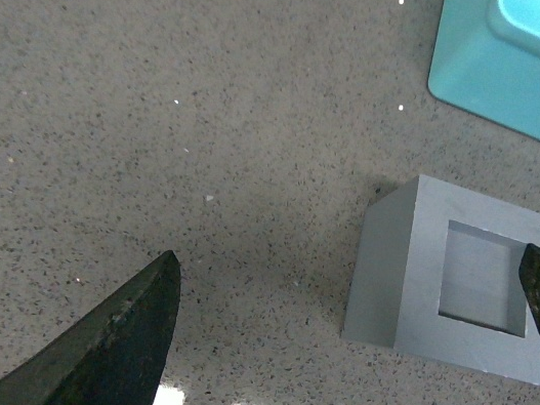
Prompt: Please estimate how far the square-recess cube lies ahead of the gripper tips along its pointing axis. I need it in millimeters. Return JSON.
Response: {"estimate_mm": 65}

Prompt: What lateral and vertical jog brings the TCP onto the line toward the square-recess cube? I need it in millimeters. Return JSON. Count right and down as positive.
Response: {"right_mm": 53, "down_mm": 75}

